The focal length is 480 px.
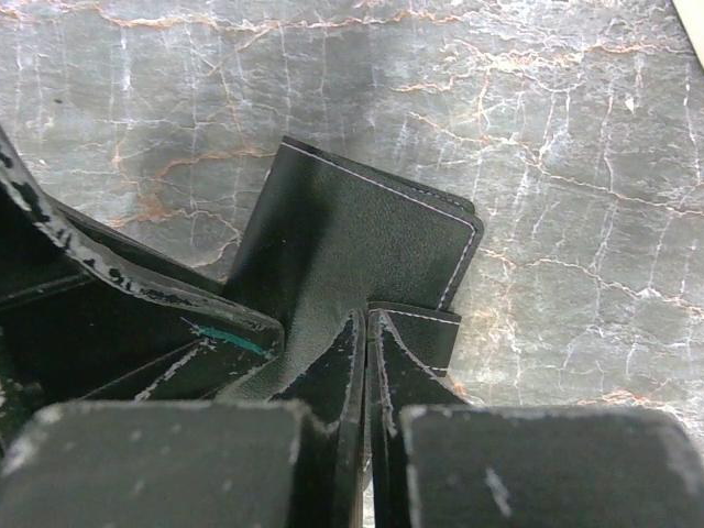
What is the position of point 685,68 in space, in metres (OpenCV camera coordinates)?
(0.118, -0.069, 0.161)

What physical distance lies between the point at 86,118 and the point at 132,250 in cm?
8.6

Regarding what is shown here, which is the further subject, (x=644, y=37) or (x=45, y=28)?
(x=45, y=28)

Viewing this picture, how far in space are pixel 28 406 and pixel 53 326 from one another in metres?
0.016

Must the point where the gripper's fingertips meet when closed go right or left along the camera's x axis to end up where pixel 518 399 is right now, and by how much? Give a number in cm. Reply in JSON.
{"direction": "right", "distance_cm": 5.7}

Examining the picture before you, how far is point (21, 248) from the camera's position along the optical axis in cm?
8.1

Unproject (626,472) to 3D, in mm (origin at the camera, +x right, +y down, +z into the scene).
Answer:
(18, 14, 30)

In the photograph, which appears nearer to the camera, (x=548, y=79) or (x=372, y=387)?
(x=372, y=387)

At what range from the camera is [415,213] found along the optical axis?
0.156 meters

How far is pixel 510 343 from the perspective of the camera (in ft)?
0.565

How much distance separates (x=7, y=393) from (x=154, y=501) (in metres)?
0.066

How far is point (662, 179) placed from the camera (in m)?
0.163

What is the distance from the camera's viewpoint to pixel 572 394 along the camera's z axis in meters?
0.170

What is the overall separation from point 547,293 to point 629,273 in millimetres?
30

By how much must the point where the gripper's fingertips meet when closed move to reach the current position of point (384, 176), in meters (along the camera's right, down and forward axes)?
(0.006, -0.047, 0.010)

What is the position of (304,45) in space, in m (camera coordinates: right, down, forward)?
(-0.018, -0.081, 0.178)

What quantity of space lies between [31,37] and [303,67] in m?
0.110

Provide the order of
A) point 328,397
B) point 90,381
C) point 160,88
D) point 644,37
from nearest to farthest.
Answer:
point 328,397 → point 90,381 → point 644,37 → point 160,88

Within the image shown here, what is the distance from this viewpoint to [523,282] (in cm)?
17.1

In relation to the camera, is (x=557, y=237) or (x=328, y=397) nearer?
(x=328, y=397)

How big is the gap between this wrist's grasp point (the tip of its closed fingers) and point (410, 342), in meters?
0.020

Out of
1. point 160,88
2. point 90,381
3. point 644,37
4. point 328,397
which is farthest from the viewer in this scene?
point 160,88

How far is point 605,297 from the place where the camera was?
0.167 meters

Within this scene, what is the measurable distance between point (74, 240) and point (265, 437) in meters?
0.065

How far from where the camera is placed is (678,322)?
0.540 ft

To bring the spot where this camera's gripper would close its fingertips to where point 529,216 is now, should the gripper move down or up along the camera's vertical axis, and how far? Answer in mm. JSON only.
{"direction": "up", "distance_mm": 35}

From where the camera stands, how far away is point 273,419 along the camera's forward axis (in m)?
0.034
